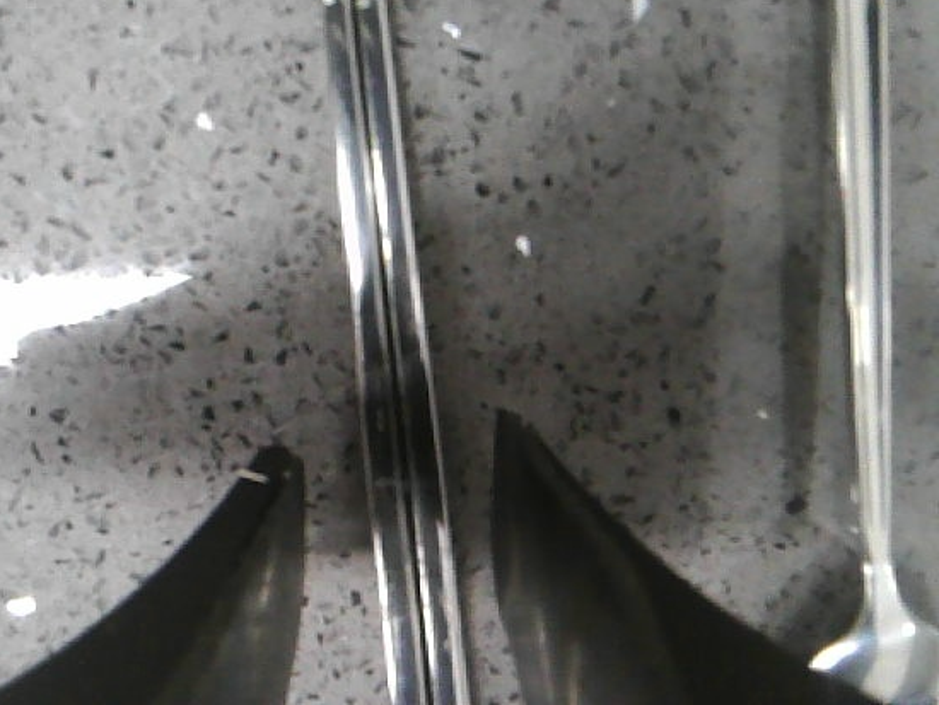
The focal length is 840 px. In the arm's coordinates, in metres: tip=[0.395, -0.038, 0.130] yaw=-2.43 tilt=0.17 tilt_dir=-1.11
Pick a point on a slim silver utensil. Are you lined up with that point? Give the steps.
Slim silver utensil: pixel (888, 654)
Going straight down, the gripper lands at: (403, 461)
Error right in the picture ≈ 0.083 m
Error up in the picture ≈ -0.040 m
Picture right, in the arm's axes = (cos(yaw), sin(yaw)) = (cos(-2.43), sin(-2.43)) = (-0.757, -0.653)
Picture up, in the arm's axes = (-sin(yaw), cos(yaw)) = (0.653, -0.757)
Move = error right * picture right + error up * picture up = 0.083 * (-0.757, -0.653) + (-0.040) * (0.653, -0.757) = (-0.089, -0.024) m
New position = tip + move = (0.395, -0.038) + (-0.089, -0.024) = (0.306, -0.062) m
Distance to move = sqrt((-0.089)^2 + (-0.024)^2) = 0.092 m
Lined up (within 0.02 m)? 0.092 >= 0.02, so no
